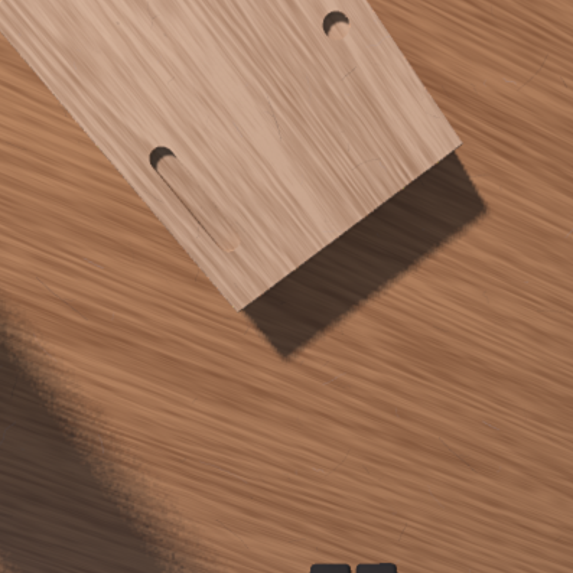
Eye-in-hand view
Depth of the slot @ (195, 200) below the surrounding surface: 3 mm
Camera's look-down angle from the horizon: 75°
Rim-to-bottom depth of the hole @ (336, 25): 3 mm
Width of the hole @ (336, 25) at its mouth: 10 mm
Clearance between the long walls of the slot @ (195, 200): 10 mm
